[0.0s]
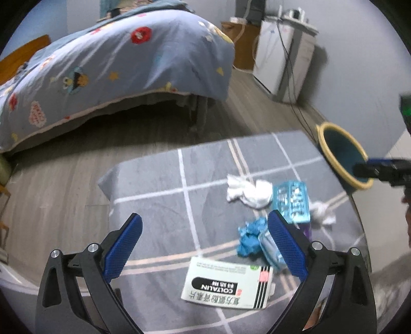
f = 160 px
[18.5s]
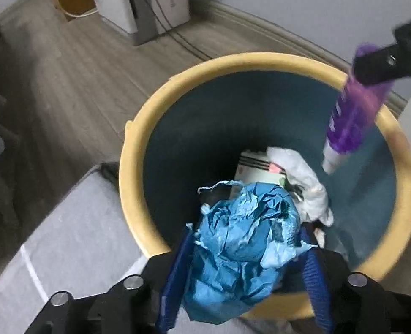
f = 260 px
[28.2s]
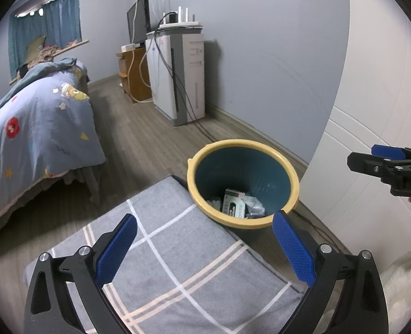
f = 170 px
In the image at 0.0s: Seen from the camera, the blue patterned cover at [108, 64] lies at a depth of 40.8 cm.
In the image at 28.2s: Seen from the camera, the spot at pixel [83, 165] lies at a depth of 50.3 cm.
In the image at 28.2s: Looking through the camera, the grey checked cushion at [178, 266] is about 25.9 cm away.
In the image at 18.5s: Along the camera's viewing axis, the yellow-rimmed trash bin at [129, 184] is 19.8 cm out.
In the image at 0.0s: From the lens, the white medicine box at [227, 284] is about 18.0 cm away.
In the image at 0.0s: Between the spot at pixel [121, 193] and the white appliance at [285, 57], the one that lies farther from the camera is the white appliance at [285, 57].
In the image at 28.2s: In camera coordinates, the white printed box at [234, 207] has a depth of 50.2 cm.
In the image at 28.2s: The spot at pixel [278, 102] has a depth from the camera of 66.9 cm.
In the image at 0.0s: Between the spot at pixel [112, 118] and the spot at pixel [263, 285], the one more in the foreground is the spot at pixel [263, 285].
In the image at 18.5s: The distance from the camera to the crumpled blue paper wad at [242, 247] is 9.6 cm.
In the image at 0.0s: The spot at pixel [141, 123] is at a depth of 74.4 cm.
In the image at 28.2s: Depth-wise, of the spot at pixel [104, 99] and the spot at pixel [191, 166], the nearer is the spot at pixel [191, 166].
